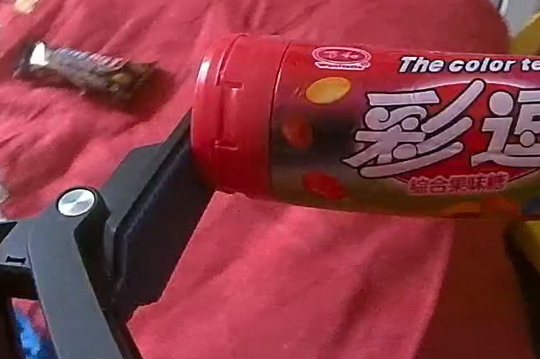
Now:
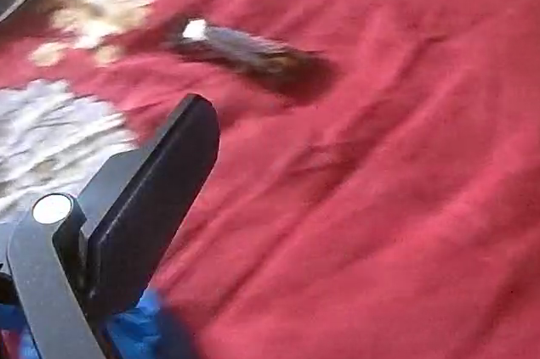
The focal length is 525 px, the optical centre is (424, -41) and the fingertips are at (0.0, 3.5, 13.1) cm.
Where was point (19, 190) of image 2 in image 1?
out of view
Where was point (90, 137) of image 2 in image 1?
out of view
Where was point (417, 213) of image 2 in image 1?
[263, 224]
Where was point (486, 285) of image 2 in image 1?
[338, 290]
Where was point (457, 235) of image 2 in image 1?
[304, 243]
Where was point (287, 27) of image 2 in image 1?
[123, 41]
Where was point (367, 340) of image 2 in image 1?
[230, 357]
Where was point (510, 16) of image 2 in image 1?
[345, 2]
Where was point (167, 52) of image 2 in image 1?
[17, 81]
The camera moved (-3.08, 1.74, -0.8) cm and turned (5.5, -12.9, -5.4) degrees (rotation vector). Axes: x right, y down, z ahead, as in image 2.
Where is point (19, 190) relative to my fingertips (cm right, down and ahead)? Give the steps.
Same point in image 1: out of view, so can't triangulate
Depth ≈ 16.2 cm
Right of the camera ≈ -17.8 cm
Down from the camera ≈ 10.2 cm
Offset = (right, down, depth) − fingertips = (-17.8, 10.2, 16.2) − (0.0, 3.5, 13.1) = (-17.8, 6.7, 3.1) cm
Would closing now pinch that exact spot? no
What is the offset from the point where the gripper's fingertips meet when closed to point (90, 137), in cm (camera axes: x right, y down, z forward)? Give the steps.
Same point in image 1: out of view, so can't triangulate
Depth ≈ 19.6 cm
Right of the camera ≈ -15.4 cm
Down from the camera ≈ 8.2 cm
Offset = (right, down, depth) − fingertips = (-15.4, 8.2, 19.6) − (0.0, 3.5, 13.1) = (-15.4, 4.7, 6.5) cm
Would closing now pinch that exact spot? no
